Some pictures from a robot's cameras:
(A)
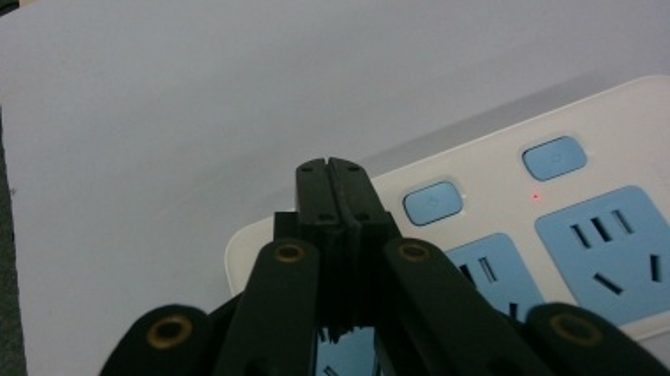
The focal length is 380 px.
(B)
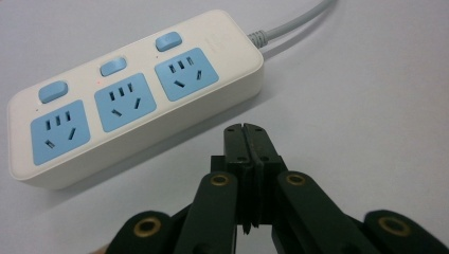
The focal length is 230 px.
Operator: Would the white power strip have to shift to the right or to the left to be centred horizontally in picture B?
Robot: right
